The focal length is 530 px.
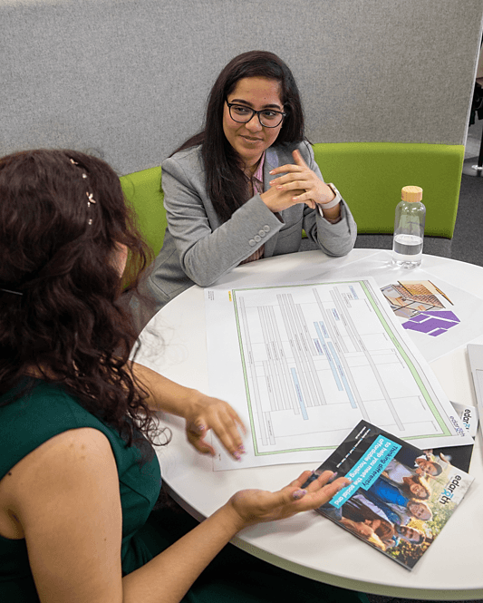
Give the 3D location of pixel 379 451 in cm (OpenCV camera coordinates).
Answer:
(23, 25, 90)

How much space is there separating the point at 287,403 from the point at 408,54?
6.20 ft

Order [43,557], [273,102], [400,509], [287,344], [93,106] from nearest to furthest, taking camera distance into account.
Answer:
[43,557] → [400,509] → [287,344] → [273,102] → [93,106]

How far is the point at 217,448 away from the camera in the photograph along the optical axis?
949 millimetres

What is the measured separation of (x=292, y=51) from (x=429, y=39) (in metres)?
0.58

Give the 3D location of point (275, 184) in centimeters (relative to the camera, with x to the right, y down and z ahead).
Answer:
(9, -32, 144)

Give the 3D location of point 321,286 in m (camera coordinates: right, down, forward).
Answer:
(0.21, -0.04, 1.42)

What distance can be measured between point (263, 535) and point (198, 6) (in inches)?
76.1

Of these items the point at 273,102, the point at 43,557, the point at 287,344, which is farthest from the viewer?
the point at 273,102

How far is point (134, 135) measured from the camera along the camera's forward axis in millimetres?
2123

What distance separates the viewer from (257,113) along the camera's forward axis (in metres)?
1.56

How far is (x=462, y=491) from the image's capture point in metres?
0.84

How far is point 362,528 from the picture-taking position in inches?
31.0

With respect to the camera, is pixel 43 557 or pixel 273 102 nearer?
pixel 43 557

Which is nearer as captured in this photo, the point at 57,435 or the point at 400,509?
the point at 57,435

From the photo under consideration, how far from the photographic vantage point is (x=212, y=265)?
1.44 metres

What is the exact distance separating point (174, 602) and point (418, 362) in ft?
2.15

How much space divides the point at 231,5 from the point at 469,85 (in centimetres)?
109

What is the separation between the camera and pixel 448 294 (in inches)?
54.7

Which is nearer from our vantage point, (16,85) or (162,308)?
(162,308)

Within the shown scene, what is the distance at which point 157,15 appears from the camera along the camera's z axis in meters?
1.98

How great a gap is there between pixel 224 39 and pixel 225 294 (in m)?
1.26

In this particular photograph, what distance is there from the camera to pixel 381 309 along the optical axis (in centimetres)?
131
